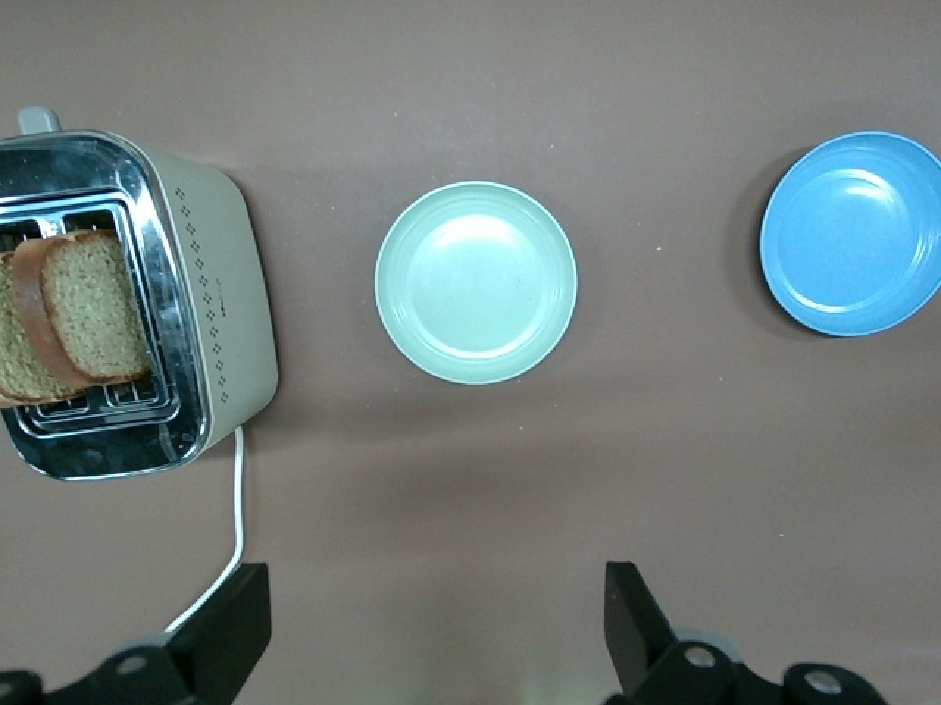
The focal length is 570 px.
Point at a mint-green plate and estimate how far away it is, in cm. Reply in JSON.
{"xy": [475, 268], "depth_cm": 57.5}
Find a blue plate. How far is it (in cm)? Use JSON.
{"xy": [850, 228], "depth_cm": 57.0}
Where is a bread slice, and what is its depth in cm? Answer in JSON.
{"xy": [77, 304], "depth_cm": 37.4}
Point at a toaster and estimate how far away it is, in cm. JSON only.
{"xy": [178, 213], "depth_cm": 41.6}
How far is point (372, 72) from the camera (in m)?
0.547
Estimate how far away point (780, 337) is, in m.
0.595
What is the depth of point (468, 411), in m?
0.608
